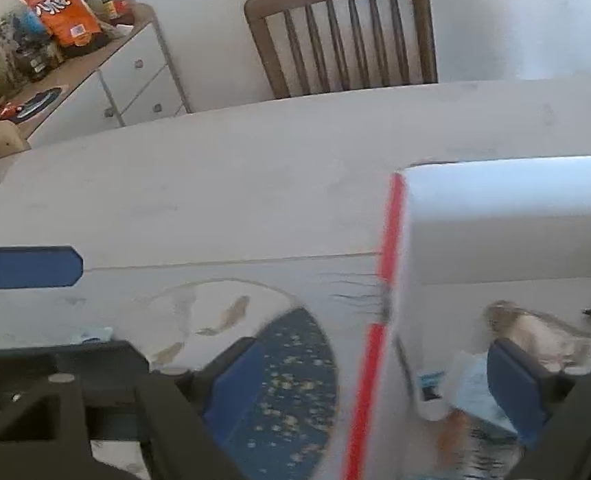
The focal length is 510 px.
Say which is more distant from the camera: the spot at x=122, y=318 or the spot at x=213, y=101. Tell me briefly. That's the spot at x=213, y=101.
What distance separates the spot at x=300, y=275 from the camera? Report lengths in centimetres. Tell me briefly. Estimated at 42.5 cm.
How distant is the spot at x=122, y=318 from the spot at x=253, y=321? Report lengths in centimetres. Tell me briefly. About 13.6 cm, straight-line.
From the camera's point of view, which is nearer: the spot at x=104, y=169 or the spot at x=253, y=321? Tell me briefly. The spot at x=253, y=321 is closer.
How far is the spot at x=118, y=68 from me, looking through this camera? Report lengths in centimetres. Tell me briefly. 113.1 cm, roughly.
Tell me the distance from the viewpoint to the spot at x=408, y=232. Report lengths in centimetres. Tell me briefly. 31.7 cm, roughly.
